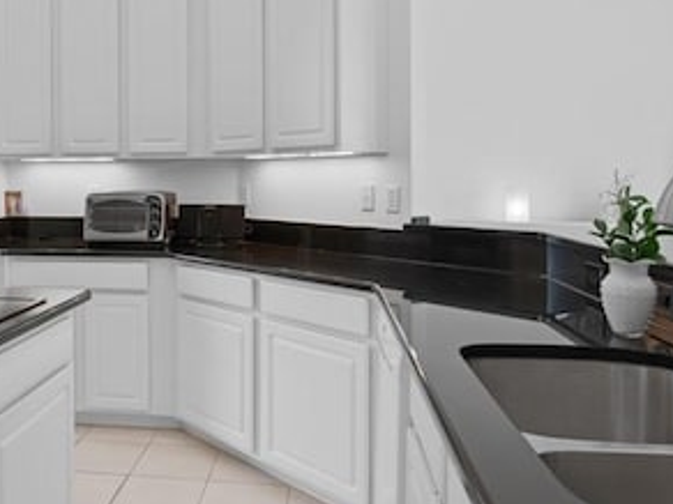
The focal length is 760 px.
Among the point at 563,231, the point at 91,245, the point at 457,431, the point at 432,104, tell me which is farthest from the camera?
the point at 432,104

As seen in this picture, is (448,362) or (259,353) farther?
(259,353)

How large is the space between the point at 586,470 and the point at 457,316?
82cm

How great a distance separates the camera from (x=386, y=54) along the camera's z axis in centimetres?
331

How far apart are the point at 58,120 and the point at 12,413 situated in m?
2.53

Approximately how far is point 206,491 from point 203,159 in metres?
1.79

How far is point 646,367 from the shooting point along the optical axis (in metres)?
1.56

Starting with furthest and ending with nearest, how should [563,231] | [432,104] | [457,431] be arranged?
1. [432,104]
2. [563,231]
3. [457,431]

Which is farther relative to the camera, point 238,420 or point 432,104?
point 432,104

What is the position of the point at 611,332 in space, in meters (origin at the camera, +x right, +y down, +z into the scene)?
(0.57, 0.16, 1.78)

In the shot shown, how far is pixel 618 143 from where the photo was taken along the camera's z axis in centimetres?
639

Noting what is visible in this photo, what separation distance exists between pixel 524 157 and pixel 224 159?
9.83ft

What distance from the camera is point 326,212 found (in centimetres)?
370

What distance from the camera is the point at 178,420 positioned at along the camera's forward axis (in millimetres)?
3776

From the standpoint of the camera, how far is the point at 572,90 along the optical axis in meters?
6.30

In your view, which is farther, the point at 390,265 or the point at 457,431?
the point at 390,265

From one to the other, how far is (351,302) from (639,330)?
1114 millimetres

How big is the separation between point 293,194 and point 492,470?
3013 millimetres

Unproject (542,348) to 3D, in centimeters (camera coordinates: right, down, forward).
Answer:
(39, 18, 160)

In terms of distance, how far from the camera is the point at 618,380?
158 centimetres

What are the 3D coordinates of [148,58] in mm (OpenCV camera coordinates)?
(-992, -1025, 3860)

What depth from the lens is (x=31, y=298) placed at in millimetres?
2074

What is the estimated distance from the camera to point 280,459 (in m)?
3.11
